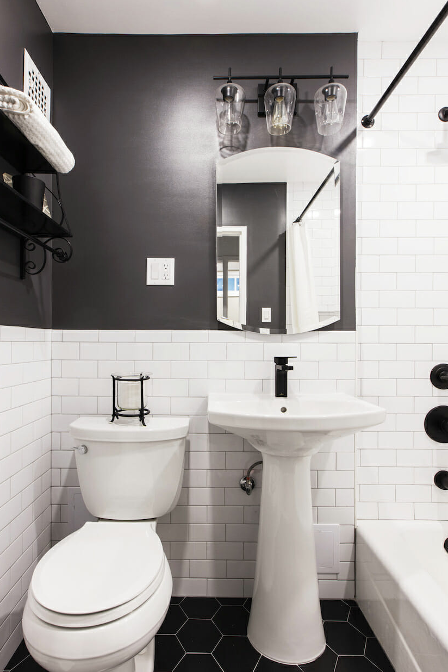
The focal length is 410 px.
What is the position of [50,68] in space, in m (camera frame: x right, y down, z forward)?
(-0.73, -1.13, 1.73)

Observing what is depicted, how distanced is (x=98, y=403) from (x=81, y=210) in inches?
32.5

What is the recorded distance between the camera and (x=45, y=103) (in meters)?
1.65

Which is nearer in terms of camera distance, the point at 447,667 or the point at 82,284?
the point at 447,667

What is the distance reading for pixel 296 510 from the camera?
1.44 m

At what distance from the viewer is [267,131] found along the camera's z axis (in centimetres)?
177

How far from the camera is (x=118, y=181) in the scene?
176cm

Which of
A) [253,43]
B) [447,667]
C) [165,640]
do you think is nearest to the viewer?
[447,667]

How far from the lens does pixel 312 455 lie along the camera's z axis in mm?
1650

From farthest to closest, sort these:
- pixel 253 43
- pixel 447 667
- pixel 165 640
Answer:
pixel 253 43 > pixel 165 640 > pixel 447 667

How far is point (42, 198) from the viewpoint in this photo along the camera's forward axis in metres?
1.26

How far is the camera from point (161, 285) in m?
1.75

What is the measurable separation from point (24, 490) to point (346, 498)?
4.20 feet

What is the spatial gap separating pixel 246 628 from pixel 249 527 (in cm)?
35

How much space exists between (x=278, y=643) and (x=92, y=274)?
5.07 feet

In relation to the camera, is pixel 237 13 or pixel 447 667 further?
pixel 237 13

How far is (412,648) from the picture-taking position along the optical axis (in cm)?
125

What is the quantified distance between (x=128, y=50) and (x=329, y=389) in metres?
1.68

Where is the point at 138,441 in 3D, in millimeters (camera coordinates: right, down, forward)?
(-303, 375, 1458)

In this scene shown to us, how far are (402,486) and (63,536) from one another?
4.77ft

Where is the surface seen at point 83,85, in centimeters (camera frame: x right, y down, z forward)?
(-60, -107, 174)

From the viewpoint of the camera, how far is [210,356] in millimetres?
1751

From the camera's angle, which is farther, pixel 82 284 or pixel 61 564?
pixel 82 284
